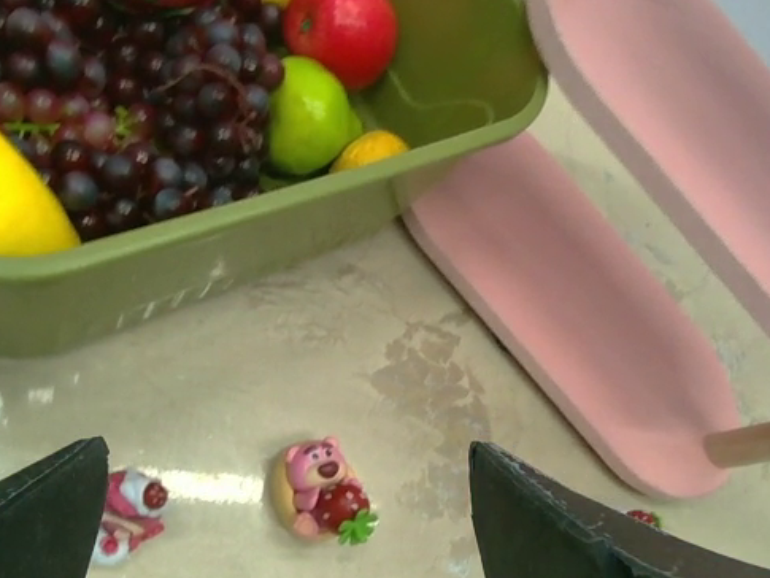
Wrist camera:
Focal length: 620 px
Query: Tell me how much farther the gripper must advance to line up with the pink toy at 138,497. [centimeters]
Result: Roughly 6.6cm ahead of the tips.
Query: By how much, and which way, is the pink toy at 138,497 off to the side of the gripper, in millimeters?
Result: Roughly 78mm to the left.
